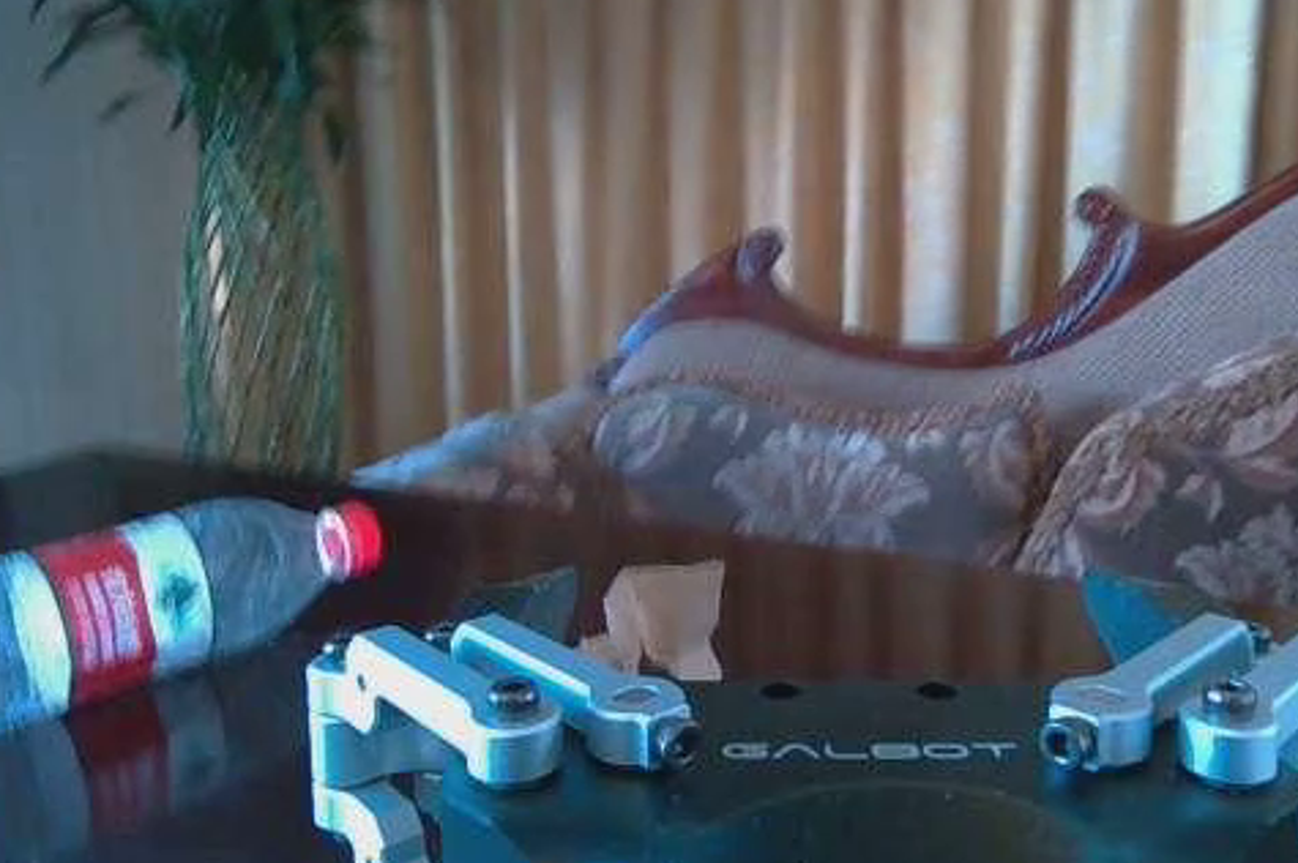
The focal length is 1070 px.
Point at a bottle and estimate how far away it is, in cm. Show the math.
Pixel: (31, 634)
Edge pixels: (116, 528), (158, 675)
Apparent size = sqrt((158 - 116)^2 + (675 - 528)^2) = 153 px
Physical size: about 6.4 cm
Distance = focal length * physical size / apparent size = 1070 * 6.4 / 153 = 44.8 cm
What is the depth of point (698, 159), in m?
2.467
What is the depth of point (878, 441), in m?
1.595
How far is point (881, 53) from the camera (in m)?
2.272
